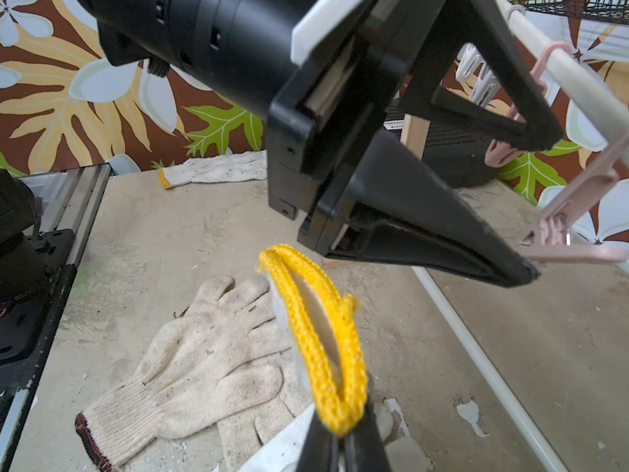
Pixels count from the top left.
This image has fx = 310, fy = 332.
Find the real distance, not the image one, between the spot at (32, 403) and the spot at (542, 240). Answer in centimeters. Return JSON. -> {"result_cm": 43.9}
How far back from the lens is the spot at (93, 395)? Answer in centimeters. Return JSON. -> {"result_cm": 32.6}
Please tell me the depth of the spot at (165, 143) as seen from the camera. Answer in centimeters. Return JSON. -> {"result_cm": 66.2}
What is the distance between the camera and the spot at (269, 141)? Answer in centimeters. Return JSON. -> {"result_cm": 9.7}
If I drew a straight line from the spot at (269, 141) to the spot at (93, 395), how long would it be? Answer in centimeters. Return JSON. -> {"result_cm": 34.4}
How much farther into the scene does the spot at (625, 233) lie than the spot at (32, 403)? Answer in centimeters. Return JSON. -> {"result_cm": 10.3}
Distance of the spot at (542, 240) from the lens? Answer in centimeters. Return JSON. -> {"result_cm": 13.4}
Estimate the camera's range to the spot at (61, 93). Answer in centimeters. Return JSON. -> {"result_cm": 55.9}
